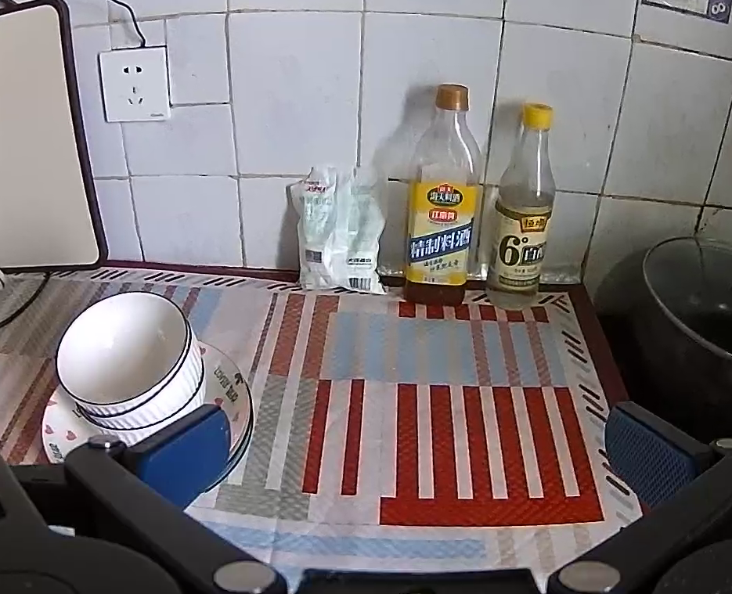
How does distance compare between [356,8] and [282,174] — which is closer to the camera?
[356,8]

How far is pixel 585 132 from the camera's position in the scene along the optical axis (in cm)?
61.0

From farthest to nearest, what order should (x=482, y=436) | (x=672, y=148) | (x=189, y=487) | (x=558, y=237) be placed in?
(x=558, y=237), (x=672, y=148), (x=482, y=436), (x=189, y=487)

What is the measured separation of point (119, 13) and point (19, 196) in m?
0.28

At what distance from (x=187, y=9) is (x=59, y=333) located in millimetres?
397

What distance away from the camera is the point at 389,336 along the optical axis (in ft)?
2.11

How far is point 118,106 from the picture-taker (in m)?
0.63

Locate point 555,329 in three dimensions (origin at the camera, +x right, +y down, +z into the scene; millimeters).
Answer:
(220, 39, 657)

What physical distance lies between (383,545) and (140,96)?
0.54 m

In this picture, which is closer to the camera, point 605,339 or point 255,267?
point 605,339

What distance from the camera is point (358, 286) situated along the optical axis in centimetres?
69.7

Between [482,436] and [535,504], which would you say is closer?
[535,504]

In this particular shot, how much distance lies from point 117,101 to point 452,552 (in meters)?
0.60

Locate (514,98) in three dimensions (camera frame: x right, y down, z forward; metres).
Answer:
(0.160, -0.217, 0.595)

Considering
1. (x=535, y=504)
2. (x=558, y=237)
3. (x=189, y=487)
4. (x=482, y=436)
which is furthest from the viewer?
(x=558, y=237)

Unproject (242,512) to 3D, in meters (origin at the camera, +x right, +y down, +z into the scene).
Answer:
(-0.105, 0.178, 0.454)

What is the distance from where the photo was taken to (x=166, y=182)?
2.253ft

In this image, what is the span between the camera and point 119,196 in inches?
27.56

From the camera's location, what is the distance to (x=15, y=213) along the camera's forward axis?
0.68m

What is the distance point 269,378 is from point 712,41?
2.005 ft

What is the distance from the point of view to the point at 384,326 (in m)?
0.66

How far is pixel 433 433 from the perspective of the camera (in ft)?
1.74

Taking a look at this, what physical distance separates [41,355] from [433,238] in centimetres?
47.0
